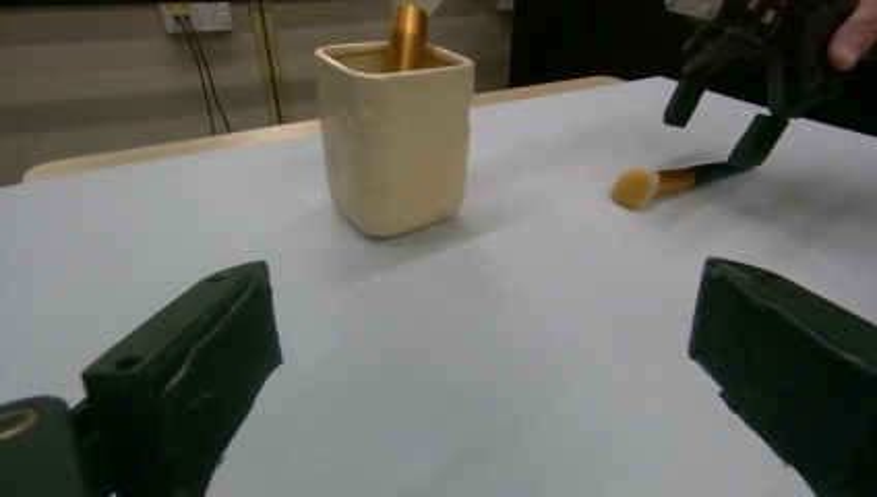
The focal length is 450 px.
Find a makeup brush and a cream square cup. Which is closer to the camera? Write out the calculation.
Makeup brush: at (644, 185), depth ≈ 34.4 cm
Cream square cup: at (394, 114), depth ≈ 25.0 cm
Comparison: 25.0 < 34.4
Closer: cream square cup
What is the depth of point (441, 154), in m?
0.283
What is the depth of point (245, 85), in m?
1.372
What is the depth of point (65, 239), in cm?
29.2
